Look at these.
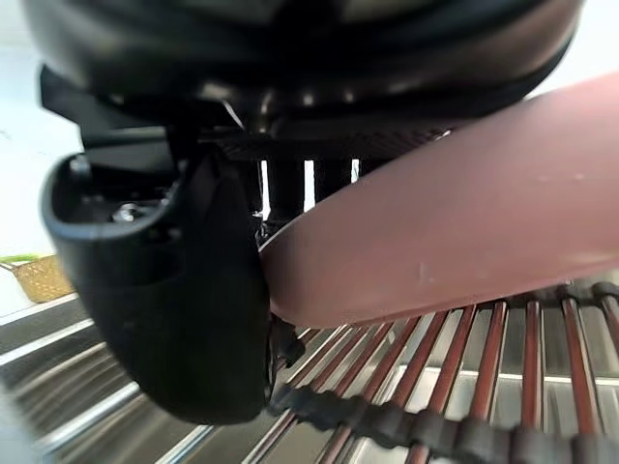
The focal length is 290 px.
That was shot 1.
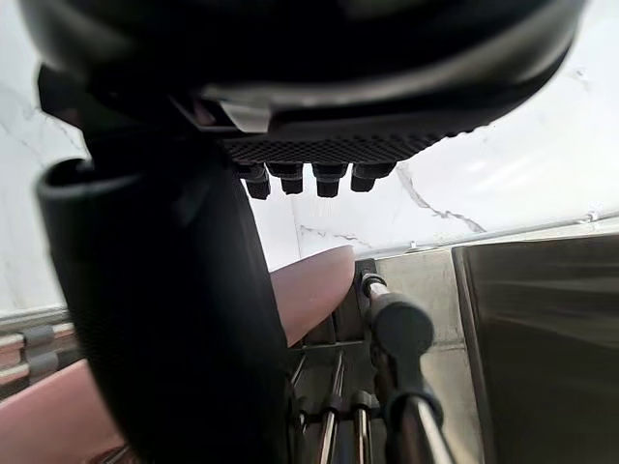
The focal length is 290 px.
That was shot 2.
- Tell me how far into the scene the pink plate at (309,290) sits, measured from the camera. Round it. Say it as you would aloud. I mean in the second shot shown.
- Fifteen centimetres.
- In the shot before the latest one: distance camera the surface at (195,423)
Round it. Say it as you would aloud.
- Seven centimetres.
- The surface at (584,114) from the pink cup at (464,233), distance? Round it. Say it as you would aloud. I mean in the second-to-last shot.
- Four centimetres.
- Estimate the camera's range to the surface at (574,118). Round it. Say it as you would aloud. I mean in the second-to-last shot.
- Seven centimetres.
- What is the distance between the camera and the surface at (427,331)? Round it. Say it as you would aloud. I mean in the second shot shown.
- Eight centimetres.
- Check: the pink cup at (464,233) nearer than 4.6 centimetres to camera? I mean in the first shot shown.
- Nope.
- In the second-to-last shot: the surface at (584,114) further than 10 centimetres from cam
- Nope.
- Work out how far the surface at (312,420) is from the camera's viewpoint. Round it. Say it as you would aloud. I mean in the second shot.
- Ten centimetres.
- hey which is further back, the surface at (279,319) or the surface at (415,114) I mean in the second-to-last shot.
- The surface at (279,319).
